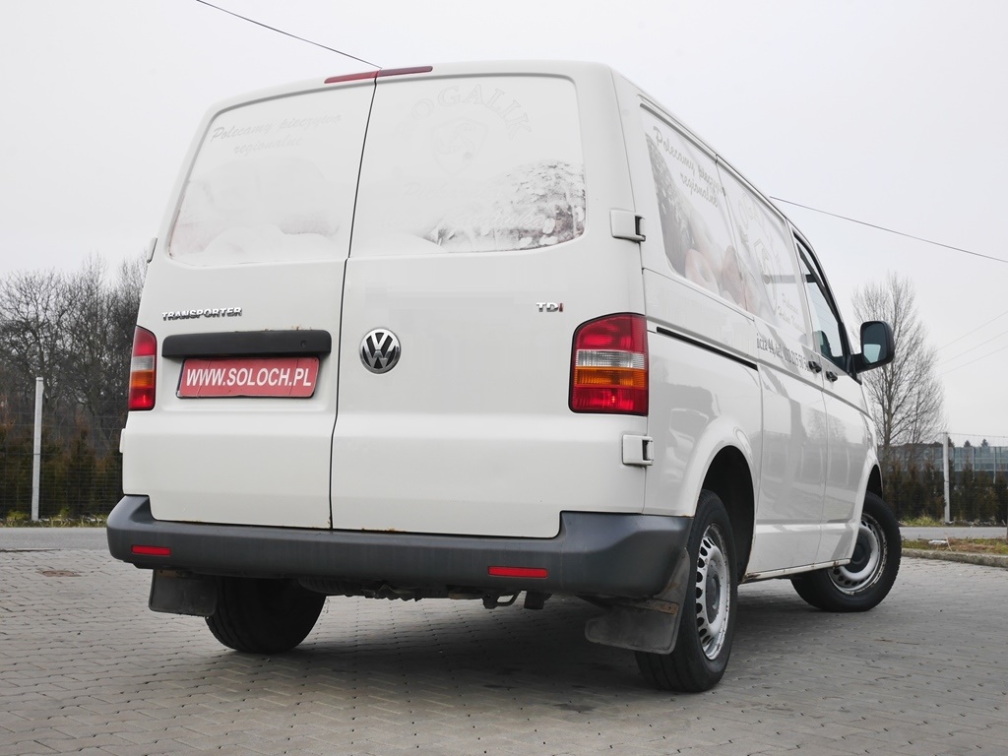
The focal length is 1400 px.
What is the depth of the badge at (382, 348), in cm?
409.8
